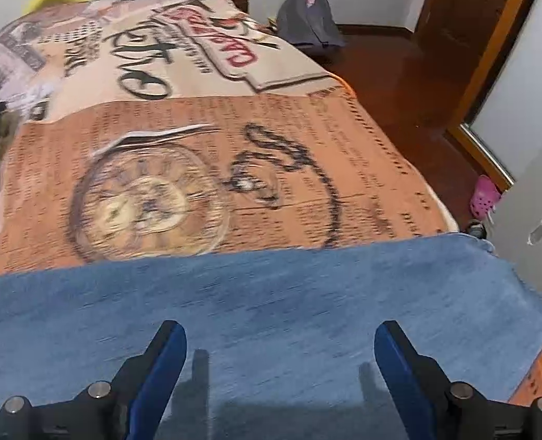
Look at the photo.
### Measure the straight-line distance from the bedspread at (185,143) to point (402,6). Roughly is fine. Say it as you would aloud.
Eighty-five inches.

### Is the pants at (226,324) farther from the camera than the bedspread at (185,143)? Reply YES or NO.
NO.

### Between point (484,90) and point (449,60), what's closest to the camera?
Point (484,90).

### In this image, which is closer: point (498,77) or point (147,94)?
Point (147,94).

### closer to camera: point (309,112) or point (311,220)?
Point (311,220).

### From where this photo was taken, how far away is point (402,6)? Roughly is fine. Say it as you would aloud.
Sixty-five inches.

